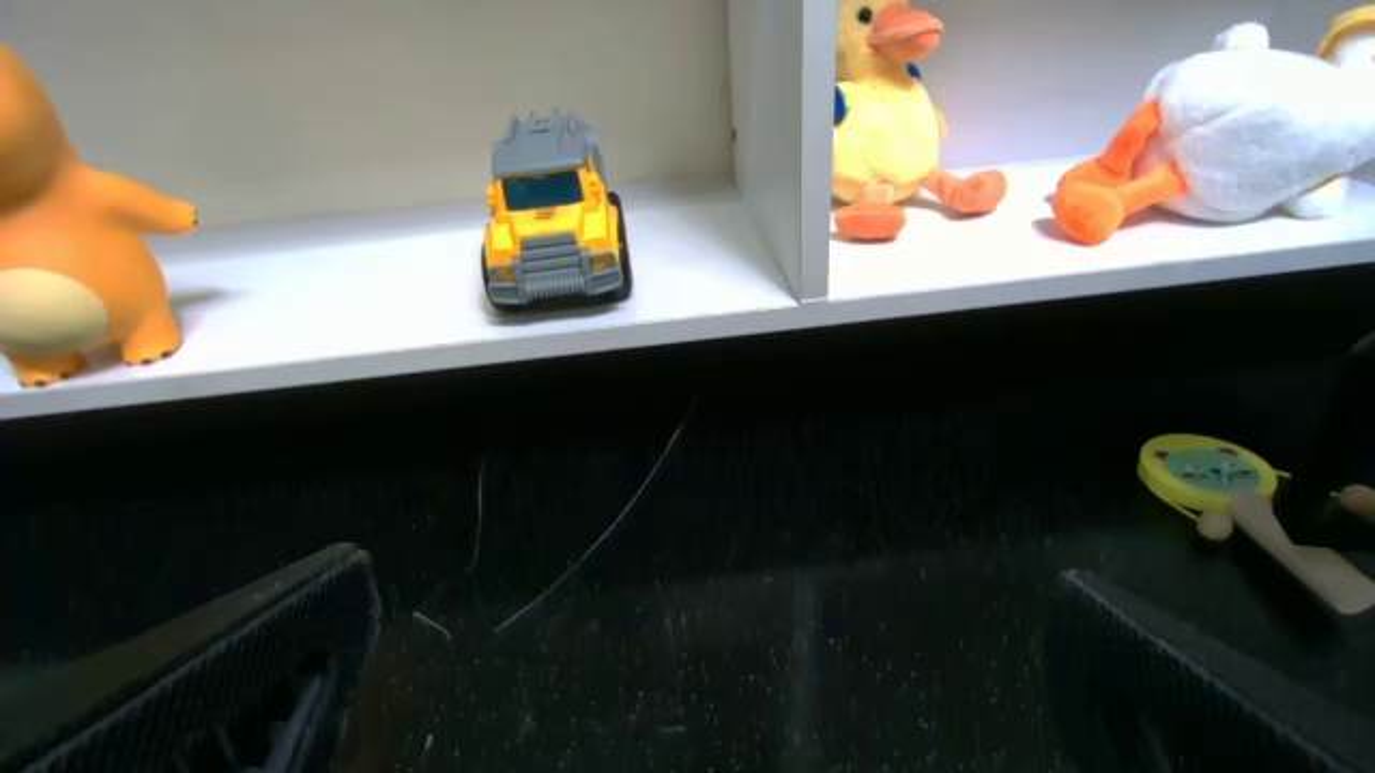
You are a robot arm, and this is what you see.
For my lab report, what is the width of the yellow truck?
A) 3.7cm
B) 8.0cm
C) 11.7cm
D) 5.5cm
D
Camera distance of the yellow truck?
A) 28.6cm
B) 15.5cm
A
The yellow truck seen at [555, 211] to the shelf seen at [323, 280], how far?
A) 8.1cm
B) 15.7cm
B
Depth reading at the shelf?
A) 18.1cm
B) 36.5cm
B
